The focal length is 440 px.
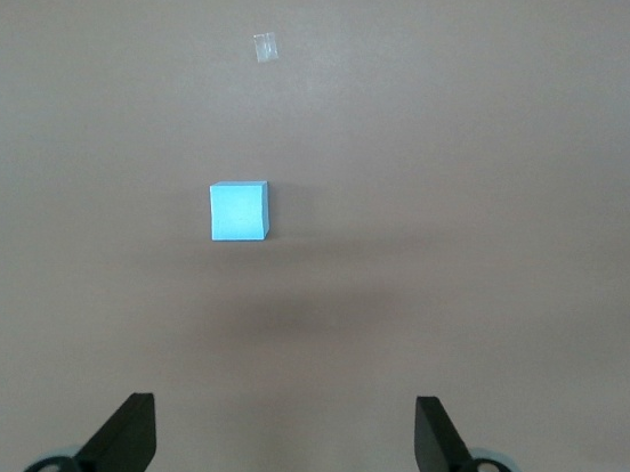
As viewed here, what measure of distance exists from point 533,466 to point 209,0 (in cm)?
75.0

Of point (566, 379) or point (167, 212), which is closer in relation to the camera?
point (167, 212)

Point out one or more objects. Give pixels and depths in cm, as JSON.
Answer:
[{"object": "table", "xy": [267, 46], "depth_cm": 50.0}]

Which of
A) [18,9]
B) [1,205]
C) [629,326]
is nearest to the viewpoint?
[18,9]

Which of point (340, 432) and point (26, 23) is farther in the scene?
point (340, 432)

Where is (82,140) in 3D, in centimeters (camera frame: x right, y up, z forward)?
(-27.6, 11.3, 52.3)

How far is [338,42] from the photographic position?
500 mm

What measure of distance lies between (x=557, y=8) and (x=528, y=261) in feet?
0.976

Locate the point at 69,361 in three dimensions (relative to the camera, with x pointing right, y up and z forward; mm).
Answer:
(-330, -169, 589)

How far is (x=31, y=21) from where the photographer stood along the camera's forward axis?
1.612 ft

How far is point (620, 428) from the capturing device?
24.48 inches

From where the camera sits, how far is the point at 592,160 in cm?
53.5

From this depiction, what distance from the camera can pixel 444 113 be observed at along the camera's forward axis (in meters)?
0.520

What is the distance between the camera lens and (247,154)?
529 millimetres

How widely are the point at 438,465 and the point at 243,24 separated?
1.617 ft

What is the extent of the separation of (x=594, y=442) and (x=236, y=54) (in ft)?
2.336

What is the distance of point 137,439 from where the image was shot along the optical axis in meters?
0.137

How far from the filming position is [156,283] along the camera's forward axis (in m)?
0.565
